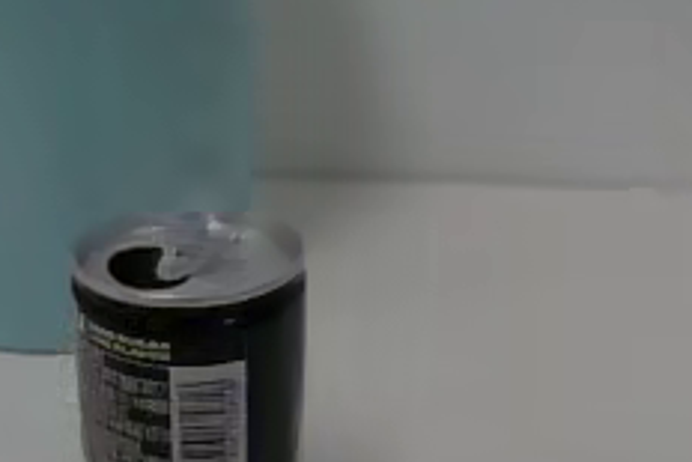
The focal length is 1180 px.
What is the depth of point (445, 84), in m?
0.55
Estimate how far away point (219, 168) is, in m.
0.43
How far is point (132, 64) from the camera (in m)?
0.38
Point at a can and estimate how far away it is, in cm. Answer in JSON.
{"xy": [192, 365], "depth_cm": 24.6}
